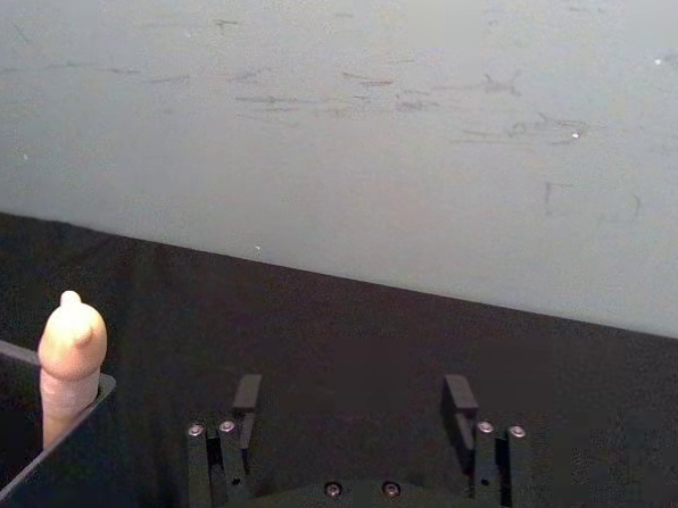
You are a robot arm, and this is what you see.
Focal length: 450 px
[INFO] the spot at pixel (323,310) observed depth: 0.382m.
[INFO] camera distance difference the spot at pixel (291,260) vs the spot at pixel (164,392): 0.141m.
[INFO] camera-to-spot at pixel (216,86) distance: 0.387m.
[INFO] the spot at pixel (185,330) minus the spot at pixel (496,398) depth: 0.049m.
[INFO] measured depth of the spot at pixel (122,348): 0.342m.
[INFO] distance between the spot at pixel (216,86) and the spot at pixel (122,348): 0.232m.
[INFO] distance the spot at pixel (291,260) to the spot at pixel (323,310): 0.087m.
